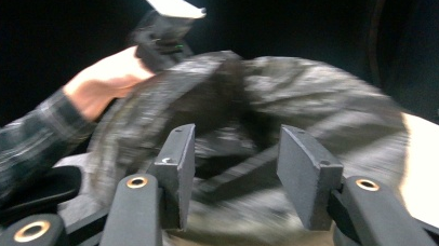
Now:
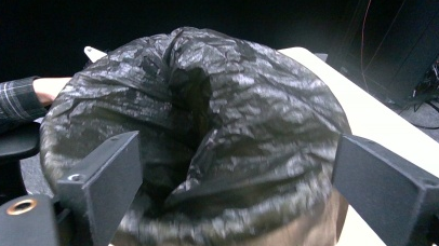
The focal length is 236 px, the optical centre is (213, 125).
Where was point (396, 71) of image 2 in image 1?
[423, 92]
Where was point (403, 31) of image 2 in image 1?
[421, 53]
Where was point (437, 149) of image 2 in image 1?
out of view
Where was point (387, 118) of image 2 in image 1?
[436, 130]
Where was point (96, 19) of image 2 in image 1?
hidden
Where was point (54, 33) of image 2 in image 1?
hidden
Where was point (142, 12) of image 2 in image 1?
hidden
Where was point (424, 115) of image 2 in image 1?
out of view
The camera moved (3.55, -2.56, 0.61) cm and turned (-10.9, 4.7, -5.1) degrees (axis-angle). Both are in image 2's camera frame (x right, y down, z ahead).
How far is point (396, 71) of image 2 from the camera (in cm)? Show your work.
Match in image 1: (423, 92)
Lens distortion: small
Corrected for the turn = (423, 92) rotated by (10.9, -4.7, 5.1) degrees = (401, 66)
Shift in x = 401 - 396 = 5 px, too small to triangulate
Depth ≈ 133.0 cm
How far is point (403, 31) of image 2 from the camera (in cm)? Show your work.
Match in image 1: (421, 53)
Lens distortion: small
Corrected for the turn = (421, 53) rotated by (10.9, -4.7, 5.1) degrees = (409, 26)
Shift in x = 409 - 403 = 6 px, too small to triangulate
Depth ≈ 122.2 cm
